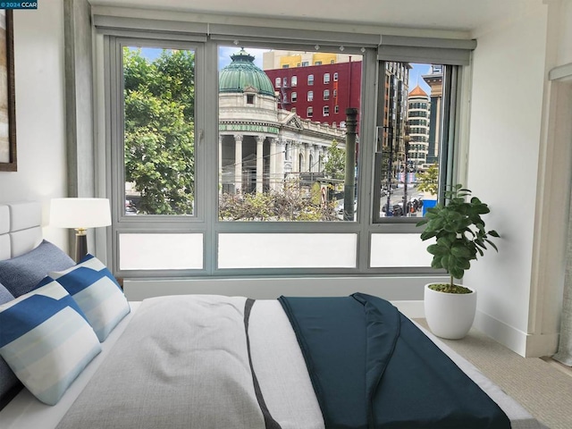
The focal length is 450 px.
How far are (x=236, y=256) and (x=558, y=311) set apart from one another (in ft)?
8.71

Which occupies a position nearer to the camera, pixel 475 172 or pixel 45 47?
pixel 45 47

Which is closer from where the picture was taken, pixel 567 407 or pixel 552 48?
pixel 567 407

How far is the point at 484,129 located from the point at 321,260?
1865mm

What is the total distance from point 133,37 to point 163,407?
10.8 feet

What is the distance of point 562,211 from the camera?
3338 millimetres

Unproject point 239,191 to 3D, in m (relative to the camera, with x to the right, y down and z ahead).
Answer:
(-0.42, -0.21, 4.12)

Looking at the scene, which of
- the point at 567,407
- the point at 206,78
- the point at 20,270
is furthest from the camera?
the point at 206,78

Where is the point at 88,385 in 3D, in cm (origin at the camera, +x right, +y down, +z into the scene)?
(-67, 58, 153)

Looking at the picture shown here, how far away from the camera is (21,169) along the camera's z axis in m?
2.63

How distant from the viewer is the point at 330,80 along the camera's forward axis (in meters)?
4.21

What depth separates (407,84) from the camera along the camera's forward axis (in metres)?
4.27

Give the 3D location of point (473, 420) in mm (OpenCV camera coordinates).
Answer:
(627, 690, 1510)

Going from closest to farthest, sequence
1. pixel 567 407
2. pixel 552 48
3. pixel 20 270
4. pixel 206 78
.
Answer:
pixel 20 270
pixel 567 407
pixel 552 48
pixel 206 78

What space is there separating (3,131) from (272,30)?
2336 millimetres

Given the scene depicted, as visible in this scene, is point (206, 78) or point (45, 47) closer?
point (45, 47)

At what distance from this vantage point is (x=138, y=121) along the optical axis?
3.91 meters

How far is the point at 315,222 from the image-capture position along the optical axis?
424 centimetres

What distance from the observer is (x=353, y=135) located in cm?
425

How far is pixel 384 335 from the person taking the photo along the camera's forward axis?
2082 millimetres

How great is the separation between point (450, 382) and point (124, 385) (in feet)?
3.87

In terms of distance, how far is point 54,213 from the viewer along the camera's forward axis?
9.41 ft

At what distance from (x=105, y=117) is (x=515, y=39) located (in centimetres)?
339
